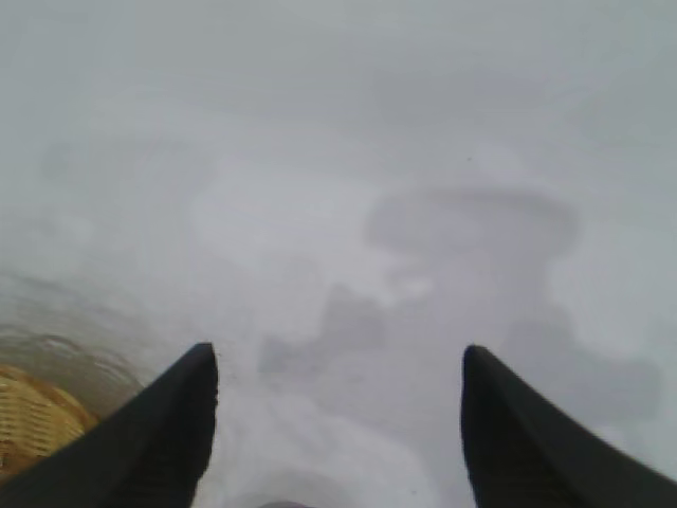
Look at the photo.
The point at (628, 66) or the point at (208, 109): which one is farther away from the camera?
Options: the point at (208, 109) | the point at (628, 66)
Answer: the point at (208, 109)
Distance of the point at (383, 179) from the lens?
Options: 49.3 inches | 22.6 inches | 10.4 inches
Answer: 10.4 inches
Not the pixel distance, the real one: how far is the point at (627, 91) from the point at (208, 109)?
Options: 4.2 inches | 8.0 inches | 15.2 inches
Answer: 8.0 inches
